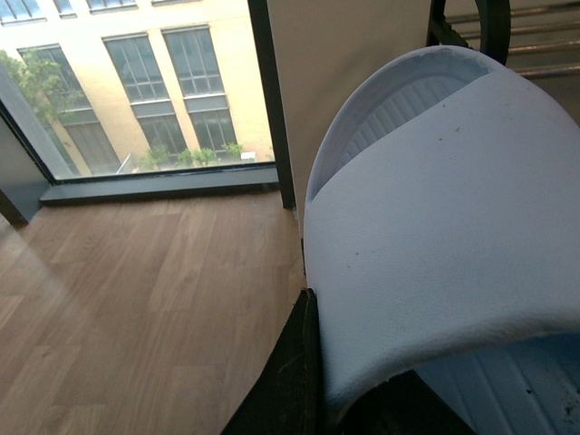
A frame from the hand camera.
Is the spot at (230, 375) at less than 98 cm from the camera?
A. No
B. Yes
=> B
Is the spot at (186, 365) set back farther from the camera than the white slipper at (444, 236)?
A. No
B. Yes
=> B
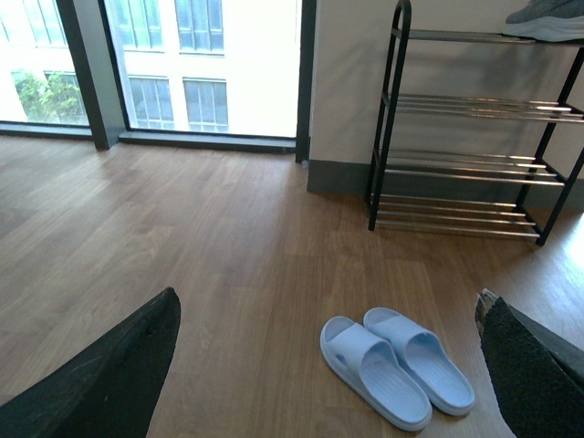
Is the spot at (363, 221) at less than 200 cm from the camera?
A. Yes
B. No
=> A
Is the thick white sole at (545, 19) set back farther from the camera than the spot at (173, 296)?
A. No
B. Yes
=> B
